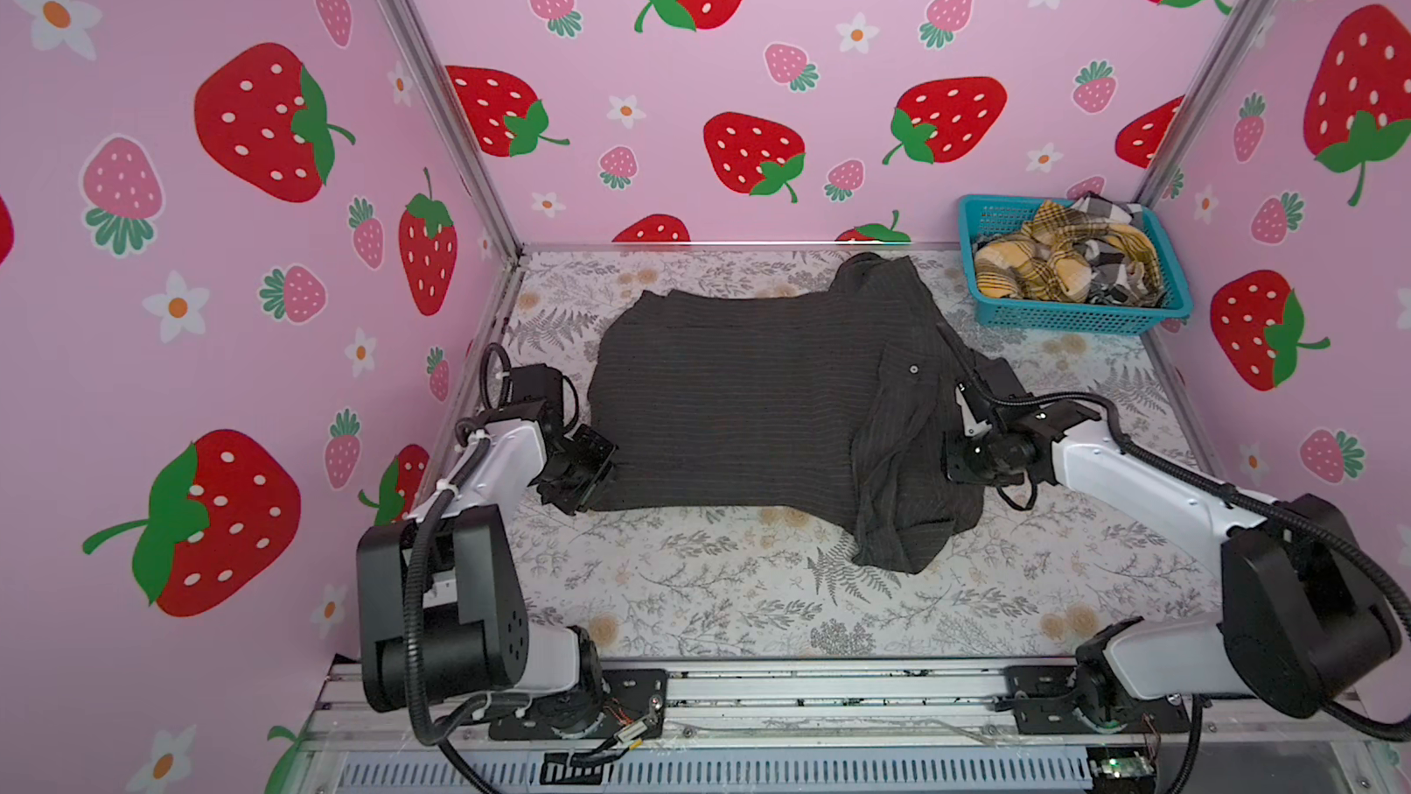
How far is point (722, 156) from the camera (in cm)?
111.0
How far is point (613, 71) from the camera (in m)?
1.005
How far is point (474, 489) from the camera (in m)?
0.510
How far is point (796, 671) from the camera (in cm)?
78.8
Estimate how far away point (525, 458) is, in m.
0.607
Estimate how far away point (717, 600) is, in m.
0.831
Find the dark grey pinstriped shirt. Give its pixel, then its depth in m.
(843, 408), 0.932 m
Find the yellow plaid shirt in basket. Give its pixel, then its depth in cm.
(1044, 259), 107.8 cm
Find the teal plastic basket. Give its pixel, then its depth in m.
(979, 215), 1.190 m
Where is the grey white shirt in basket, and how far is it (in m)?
(1112, 277), 1.021 m
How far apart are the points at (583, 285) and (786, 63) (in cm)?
53.7
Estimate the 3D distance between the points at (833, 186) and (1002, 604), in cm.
72.5
